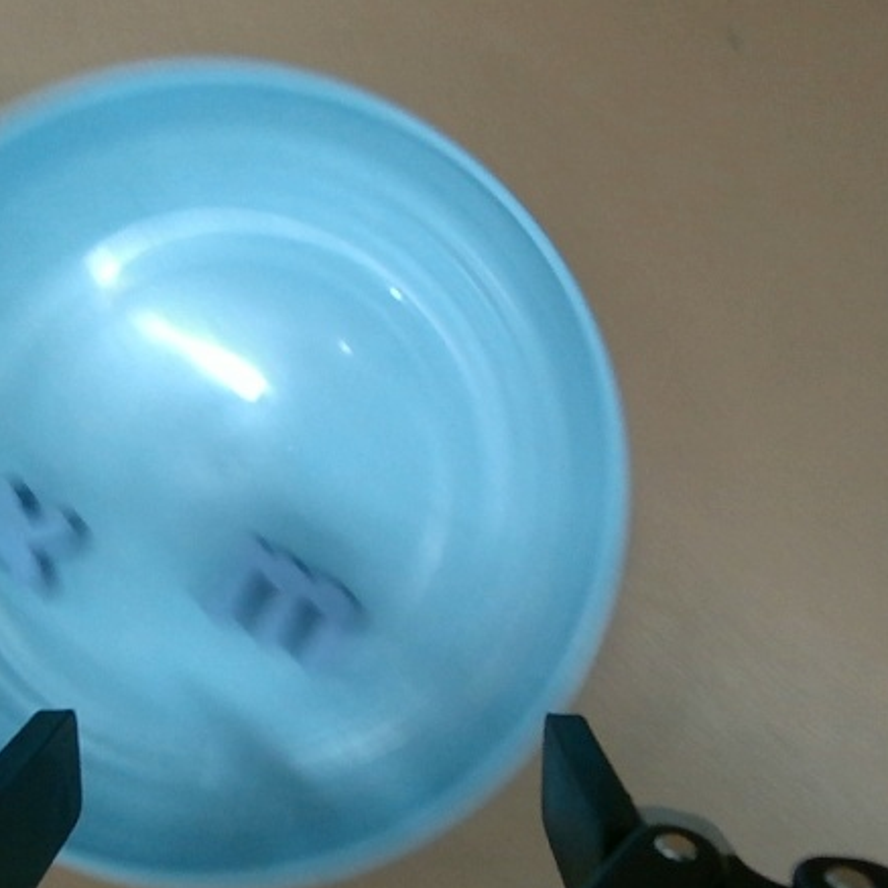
Query: Can you see the blue plate? Return a boolean.
Result: true
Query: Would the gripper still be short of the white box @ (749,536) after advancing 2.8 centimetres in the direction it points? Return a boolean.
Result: I can't see the white box here.
